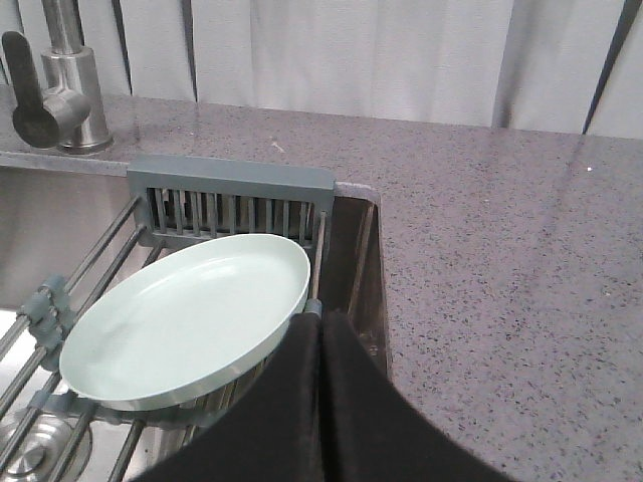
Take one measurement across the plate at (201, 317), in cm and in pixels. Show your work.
Real size ≈ 17.5 cm
Opposite edges: (68, 384), (309, 264)
Apparent size = √((309 - 68)² + (384 - 264)²) = 269 px
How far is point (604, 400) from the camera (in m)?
0.268
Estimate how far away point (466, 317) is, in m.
0.325
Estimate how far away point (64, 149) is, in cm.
50.1
